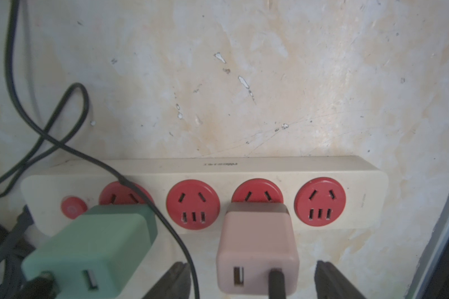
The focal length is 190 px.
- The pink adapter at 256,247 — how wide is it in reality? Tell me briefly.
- Approximately 3.7 cm.
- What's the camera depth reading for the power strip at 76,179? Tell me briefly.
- About 11.7 cm from the camera.
